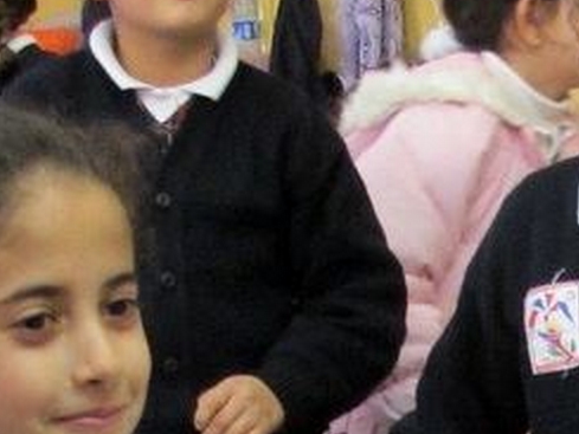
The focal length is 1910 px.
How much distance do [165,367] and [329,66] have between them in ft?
11.4

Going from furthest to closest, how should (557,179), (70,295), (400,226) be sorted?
(400,226) → (557,179) → (70,295)

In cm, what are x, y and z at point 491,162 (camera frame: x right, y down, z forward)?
(31, -8, 301)

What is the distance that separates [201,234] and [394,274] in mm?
277

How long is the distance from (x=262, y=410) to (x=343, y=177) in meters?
0.38

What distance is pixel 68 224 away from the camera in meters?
1.71

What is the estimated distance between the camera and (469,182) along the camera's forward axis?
9.80 feet

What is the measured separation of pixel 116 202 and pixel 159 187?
85 centimetres

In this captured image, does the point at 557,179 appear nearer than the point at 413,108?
Yes

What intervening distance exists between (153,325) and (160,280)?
6 centimetres

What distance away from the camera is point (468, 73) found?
10.1ft

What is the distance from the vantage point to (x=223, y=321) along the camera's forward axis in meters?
2.60

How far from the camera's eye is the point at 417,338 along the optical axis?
291 centimetres

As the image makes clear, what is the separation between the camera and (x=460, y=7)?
3.33 m

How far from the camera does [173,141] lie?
2.64 m

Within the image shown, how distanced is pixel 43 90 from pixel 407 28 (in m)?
3.15

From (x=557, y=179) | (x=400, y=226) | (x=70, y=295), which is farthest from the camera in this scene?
(x=400, y=226)

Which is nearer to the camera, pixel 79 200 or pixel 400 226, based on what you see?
pixel 79 200

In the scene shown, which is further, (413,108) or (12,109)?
(413,108)

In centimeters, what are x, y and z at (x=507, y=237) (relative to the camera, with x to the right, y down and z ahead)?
(26, 2, 230)

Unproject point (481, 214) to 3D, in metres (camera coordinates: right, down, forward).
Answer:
(0.30, 0.00, 3.00)

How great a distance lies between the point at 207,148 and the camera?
263cm

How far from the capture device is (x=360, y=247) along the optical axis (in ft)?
8.58
